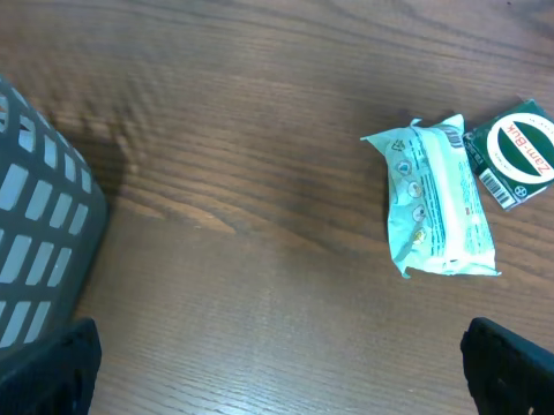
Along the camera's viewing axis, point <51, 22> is 0.388m out.
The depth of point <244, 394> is 0.266m.
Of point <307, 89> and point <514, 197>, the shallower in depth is point <514, 197>.
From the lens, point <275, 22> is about 0.361m away.
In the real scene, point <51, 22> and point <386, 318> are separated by 0.433m, point to point.
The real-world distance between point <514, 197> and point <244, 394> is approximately 0.245m.
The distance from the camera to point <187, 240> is 0.304m.
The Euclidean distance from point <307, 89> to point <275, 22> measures 0.083m.
